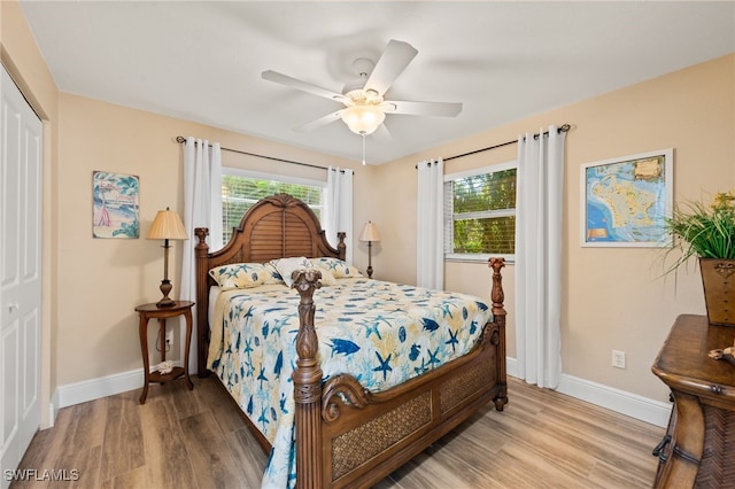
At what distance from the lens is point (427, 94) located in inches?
96.9

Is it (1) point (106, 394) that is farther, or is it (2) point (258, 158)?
(2) point (258, 158)

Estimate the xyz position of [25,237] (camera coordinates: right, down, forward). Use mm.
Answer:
(-1992, -44, 1805)

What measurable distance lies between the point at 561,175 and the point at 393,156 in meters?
2.14

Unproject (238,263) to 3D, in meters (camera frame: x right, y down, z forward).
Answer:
(-1.35, 0.20, 3.25)

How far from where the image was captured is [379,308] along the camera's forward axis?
82.7 inches

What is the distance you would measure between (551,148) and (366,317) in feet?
7.32

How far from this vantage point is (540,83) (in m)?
2.33

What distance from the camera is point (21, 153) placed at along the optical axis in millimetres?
1723

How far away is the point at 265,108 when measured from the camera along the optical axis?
108 inches

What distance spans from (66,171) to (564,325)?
171 inches

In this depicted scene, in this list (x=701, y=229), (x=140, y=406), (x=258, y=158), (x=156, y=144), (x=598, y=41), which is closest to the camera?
(x=701, y=229)

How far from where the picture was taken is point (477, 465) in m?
1.80

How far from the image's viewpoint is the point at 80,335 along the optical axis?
2.52 m

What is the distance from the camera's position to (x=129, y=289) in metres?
2.73

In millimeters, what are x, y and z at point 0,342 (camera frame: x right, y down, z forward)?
(-1689, 452, 1425)

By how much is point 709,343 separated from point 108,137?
13.1 feet

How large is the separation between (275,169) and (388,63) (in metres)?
2.34

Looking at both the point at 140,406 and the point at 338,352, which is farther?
the point at 140,406

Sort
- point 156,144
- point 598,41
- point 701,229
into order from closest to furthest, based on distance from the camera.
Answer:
point 701,229 → point 598,41 → point 156,144

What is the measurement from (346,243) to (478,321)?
7.39 feet

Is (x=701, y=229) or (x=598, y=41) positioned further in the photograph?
(x=598, y=41)

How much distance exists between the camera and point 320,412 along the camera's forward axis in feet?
4.44
